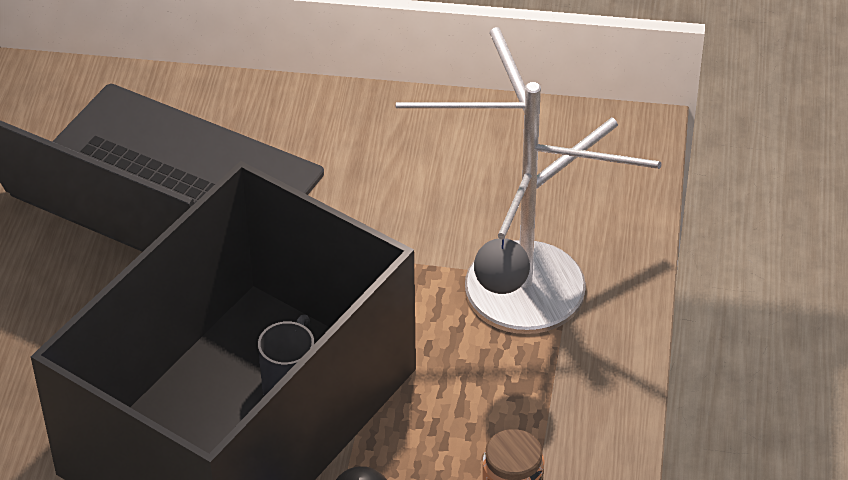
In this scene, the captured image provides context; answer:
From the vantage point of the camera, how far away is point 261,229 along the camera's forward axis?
2707mm

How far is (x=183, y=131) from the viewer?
298.9 cm

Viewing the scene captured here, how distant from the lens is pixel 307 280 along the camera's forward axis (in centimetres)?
271.8

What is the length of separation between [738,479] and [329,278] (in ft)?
3.56

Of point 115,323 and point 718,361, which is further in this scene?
point 718,361

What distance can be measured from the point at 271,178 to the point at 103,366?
11.94 inches

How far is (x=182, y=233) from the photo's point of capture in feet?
8.51

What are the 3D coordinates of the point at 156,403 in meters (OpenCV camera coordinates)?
(-0.329, 0.201, 2.673)

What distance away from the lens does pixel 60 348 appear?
2473 millimetres

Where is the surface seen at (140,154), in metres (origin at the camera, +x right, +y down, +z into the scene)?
(-0.386, -0.117, 2.958)

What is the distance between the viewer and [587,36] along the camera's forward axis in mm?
2965

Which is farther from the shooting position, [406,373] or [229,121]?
[229,121]

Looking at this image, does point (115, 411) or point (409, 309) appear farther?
point (409, 309)

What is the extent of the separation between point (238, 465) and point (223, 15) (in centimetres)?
84.3

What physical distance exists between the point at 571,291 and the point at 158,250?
54.9 centimetres

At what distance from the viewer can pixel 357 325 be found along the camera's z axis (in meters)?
2.51

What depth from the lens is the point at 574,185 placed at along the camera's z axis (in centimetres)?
292.9
